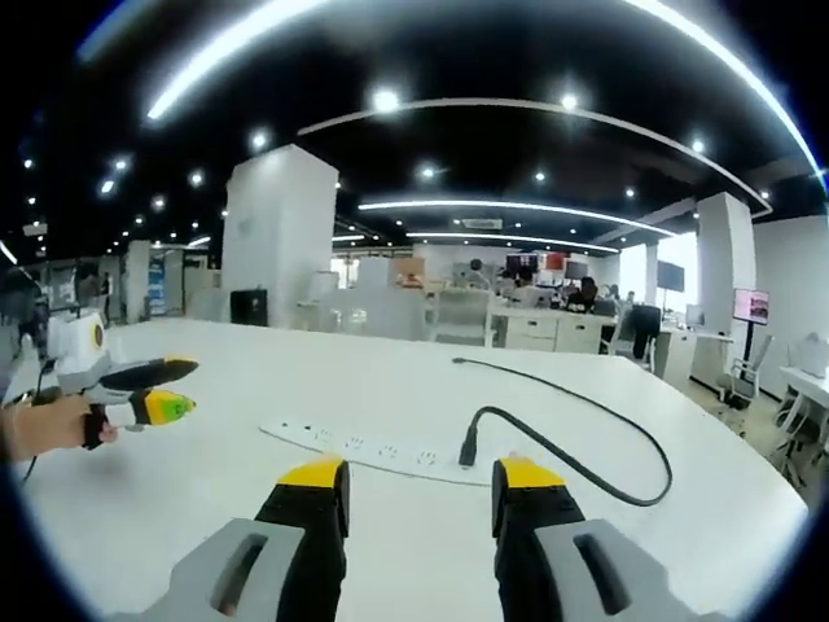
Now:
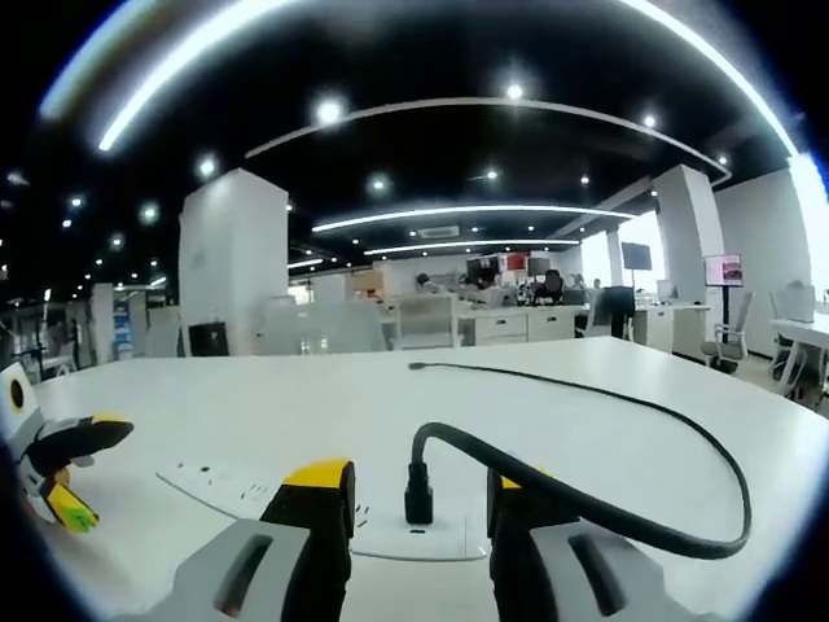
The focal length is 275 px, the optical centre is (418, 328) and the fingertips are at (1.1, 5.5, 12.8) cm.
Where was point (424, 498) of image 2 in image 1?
[473, 448]
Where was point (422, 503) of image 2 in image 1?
[471, 451]
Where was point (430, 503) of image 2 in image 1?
[474, 455]
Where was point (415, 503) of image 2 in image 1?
[466, 451]
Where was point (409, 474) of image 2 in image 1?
[467, 433]
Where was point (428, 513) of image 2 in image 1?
[472, 460]
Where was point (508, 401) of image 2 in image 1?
[530, 401]
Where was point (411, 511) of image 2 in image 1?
[463, 454]
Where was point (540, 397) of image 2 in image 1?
[555, 402]
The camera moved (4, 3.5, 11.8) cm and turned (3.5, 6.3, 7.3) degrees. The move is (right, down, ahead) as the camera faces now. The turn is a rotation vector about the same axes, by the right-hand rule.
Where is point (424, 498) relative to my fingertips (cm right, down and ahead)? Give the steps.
Same point in image 1: (473, 448)
Lens distortion: too large to triangulate
Estimated depth ≈ 13.4 cm
Right of the camera ≈ 0.3 cm
Down from the camera ≈ 9.6 cm
Offset = (right, down, depth) − fingertips = (0.3, 9.6, 13.4) − (1.1, 5.5, 12.8) = (-0.8, 4.1, 0.6) cm
If I closed now, would that point be between the fingertips? no
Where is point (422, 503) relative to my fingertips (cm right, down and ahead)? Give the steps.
Same point in image 1: (471, 451)
Lens distortion: too large to triangulate
Estimated depth ≈ 13.4 cm
Right of the camera ≈ 0.3 cm
Down from the camera ≈ 10.0 cm
Offset = (right, down, depth) − fingertips = (0.3, 10.0, 13.4) − (1.1, 5.5, 12.8) = (-0.8, 4.5, 0.6) cm
If I closed now, would that point be between the fingertips? no
